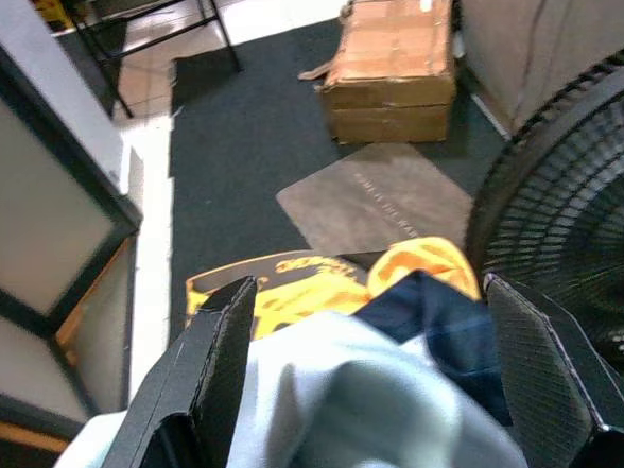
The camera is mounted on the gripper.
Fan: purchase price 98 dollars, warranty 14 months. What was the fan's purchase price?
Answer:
The fan's purchase price was 98 dollars.
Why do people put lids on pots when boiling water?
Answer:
A lid traps heat, so the water boils faster.
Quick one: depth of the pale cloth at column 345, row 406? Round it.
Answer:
13 cm from the camera.
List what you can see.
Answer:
I can see a cardboard box, a grey mat, a dark floor covering, a black fan, pale, navy and yellow fabric, and two gripper fingers.
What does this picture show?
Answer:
A gripper's two dark fingers are over a pile of pale, navy and yellow fabric, with a doormat, a taped cardboard box and a black fan beyond.
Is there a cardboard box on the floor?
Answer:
Yes, there is.
